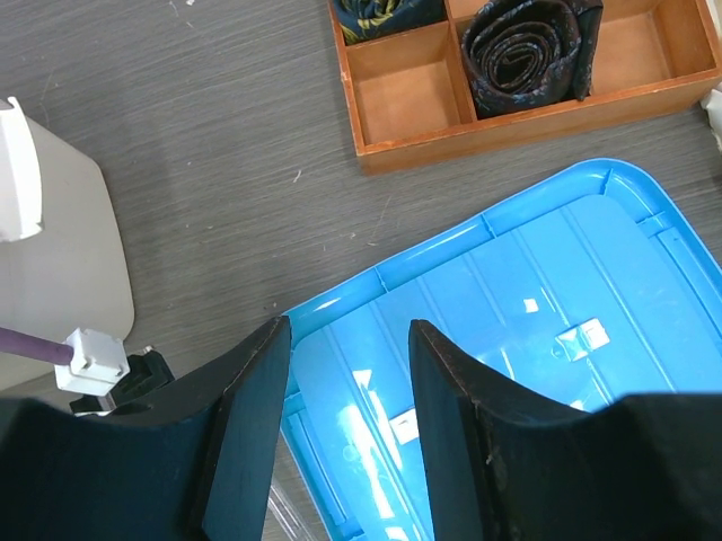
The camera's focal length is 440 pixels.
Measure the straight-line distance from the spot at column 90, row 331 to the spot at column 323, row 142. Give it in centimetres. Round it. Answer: ~27 centimetres
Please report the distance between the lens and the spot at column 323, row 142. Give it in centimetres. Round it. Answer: ~38 centimetres
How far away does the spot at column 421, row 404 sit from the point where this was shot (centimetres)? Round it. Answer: ~12 centimetres
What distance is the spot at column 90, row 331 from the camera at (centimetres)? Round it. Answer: ~16 centimetres
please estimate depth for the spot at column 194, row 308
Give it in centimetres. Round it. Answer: ~38 centimetres
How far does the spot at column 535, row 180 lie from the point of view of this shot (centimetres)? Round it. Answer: ~36 centimetres
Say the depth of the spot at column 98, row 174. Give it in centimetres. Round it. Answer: ~40 centimetres
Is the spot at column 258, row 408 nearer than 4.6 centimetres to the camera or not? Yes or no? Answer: no
